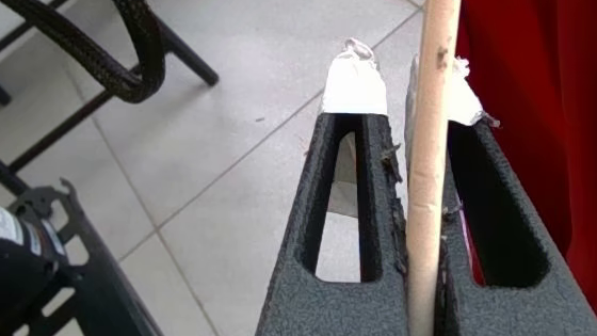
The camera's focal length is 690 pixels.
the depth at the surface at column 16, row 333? 621 mm
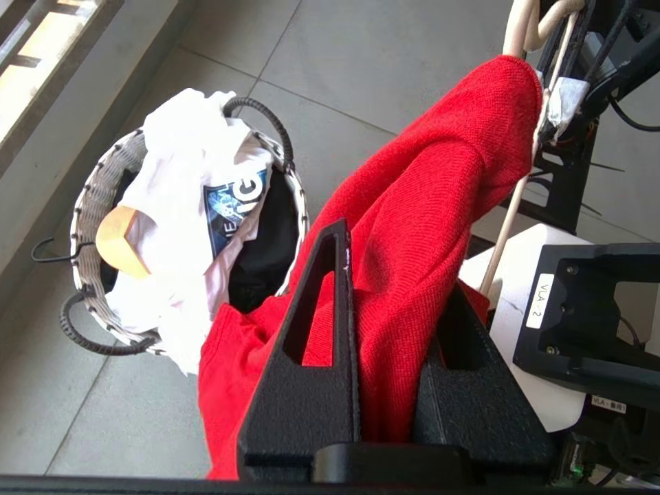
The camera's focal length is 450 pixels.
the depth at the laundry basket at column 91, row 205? 721 mm
